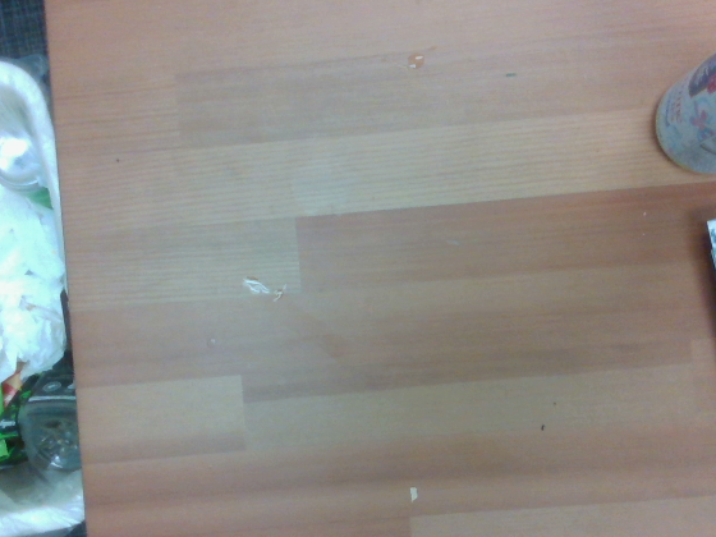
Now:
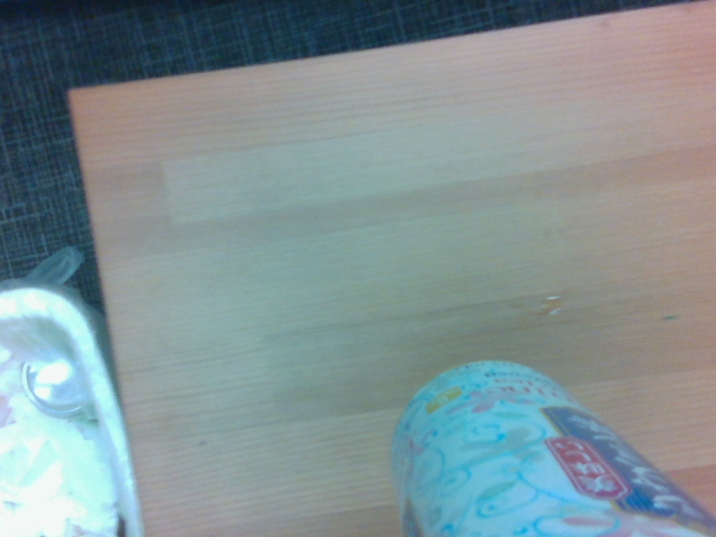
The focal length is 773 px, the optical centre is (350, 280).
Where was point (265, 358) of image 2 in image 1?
[173, 94]
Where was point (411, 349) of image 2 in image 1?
[295, 93]
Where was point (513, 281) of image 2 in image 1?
[384, 40]
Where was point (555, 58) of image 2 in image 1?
out of view
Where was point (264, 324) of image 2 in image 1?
[173, 65]
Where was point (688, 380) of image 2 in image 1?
[524, 128]
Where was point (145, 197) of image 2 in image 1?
out of view
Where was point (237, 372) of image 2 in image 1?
[149, 104]
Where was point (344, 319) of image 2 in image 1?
[241, 64]
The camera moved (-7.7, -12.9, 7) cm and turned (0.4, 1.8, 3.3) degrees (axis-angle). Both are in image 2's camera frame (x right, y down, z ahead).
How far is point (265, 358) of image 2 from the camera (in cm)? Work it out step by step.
Same point in image 1: (173, 94)
Lens distortion: small
With the camera's turn undone = (173, 94) rotated by (-0.4, -1.8, -3.3) degrees = (137, 109)
Disparity in y = 109 − 358 = -249 px
Pixels from centre = 109 − 280 = -171 px
Depth = (focal length × move down − pixels from centre × move ahead) / disparity = (773 × (-12.9) − (-171) × 7) / (-249) = (-9971.7 − (-1197)) / (-249) = -8774.7 / (-249) = 35.2 cm
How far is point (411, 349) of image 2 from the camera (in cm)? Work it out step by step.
Same point in image 1: (295, 93)
Lens distortion: small
With the camera's turn undone = (295, 93) rotated by (-0.4, -1.8, -3.3) degrees = (260, 102)
Disparity in y = 102 − 349 = -247 px
Pixels from centre = 102 − 280 = -178 px
Depth = (focal length × move down − pixels from centre × move ahead) / disparity = (773 × (-12.9) − (-178) × 7) / (-247) = (-9971.7 − (-1246)) / (-247) = -8725.7 / (-247) = 35.3 cm
